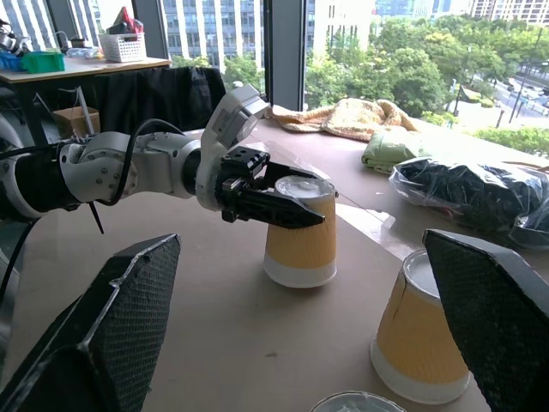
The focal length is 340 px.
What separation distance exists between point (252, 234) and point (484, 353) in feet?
1.099

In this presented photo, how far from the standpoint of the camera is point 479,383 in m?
0.075

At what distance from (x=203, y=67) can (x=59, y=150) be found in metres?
0.919

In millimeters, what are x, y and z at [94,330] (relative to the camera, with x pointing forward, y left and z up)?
(58, 30, -21)

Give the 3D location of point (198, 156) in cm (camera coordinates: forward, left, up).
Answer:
(31.4, 6.6, 4.7)

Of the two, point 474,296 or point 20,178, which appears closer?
point 474,296

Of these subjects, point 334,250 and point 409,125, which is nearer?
point 334,250

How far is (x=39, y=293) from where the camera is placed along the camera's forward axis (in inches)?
12.58

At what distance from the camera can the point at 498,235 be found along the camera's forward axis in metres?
0.369

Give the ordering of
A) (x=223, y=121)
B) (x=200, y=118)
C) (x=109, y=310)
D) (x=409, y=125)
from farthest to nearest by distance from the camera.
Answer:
1. (x=200, y=118)
2. (x=409, y=125)
3. (x=223, y=121)
4. (x=109, y=310)

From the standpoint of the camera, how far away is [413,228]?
0.407 meters

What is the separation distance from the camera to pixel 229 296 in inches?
12.43

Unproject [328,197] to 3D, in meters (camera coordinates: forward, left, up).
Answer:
(0.294, -0.051, 0.008)

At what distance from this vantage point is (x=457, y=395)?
0.735 feet

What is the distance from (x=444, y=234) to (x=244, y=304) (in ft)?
0.791

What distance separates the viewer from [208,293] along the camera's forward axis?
31.9 centimetres

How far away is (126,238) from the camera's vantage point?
39.7 centimetres

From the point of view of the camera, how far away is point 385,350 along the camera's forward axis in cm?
24.4

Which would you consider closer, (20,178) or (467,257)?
(467,257)

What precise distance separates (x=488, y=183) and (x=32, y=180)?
461mm

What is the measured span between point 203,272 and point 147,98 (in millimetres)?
939

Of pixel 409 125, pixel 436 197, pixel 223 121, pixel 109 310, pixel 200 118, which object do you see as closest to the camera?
pixel 109 310
